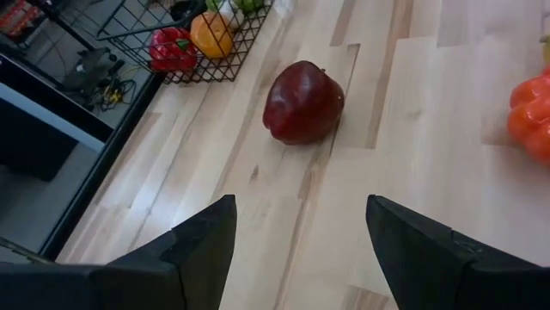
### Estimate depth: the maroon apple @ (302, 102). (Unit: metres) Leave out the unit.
0.263

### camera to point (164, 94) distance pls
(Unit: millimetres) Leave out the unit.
497

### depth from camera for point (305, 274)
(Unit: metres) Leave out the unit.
0.246

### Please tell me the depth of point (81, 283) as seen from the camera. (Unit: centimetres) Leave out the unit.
3.6

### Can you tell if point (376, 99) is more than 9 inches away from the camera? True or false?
True.

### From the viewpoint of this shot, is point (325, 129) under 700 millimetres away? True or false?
True.

